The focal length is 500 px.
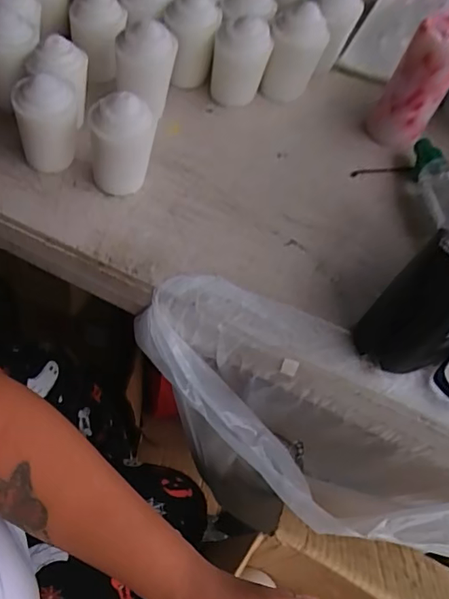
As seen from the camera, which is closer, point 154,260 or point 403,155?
point 154,260

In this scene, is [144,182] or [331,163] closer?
[144,182]

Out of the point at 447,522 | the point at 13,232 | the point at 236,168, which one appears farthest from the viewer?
the point at 236,168

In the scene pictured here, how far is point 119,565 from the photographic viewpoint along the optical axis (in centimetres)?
28.5

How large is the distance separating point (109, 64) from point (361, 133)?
0.915 feet

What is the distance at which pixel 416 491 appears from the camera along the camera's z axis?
48.9 centimetres

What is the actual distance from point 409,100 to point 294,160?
11.0 centimetres

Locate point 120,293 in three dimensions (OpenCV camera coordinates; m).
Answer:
(-0.098, -0.001, 0.464)

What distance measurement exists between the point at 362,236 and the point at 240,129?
17.8cm

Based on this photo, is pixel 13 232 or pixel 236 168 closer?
pixel 13 232

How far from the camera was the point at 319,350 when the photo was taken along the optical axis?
1.431 ft

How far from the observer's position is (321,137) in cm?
62.2

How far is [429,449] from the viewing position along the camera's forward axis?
0.43 metres

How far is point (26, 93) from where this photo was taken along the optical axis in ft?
1.53

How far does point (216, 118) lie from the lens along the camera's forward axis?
0.61 m

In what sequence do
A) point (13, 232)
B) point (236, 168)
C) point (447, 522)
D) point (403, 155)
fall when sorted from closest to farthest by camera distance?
point (447, 522), point (13, 232), point (236, 168), point (403, 155)

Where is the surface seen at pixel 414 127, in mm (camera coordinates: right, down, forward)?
(171, -147, 619)

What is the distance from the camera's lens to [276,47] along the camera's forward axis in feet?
1.98

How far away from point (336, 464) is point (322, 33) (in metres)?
0.43

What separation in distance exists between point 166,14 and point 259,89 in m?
0.12

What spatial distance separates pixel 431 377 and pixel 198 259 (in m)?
0.21

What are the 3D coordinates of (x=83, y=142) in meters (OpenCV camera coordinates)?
(-0.151, -0.149, 0.556)

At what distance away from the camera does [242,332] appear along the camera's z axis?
437mm
